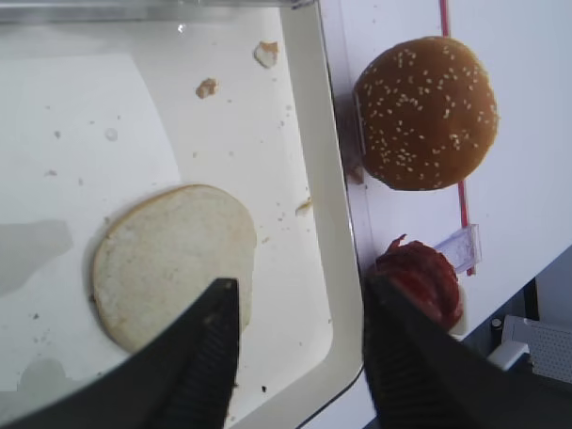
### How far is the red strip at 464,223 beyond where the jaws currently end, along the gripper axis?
roughly 29 centimeters

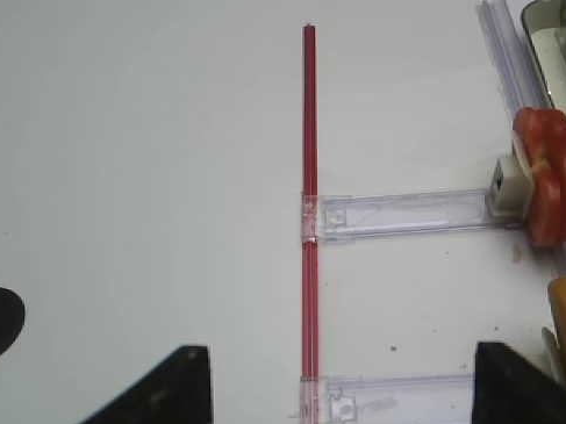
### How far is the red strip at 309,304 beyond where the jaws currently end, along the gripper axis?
roughly 23 centimeters

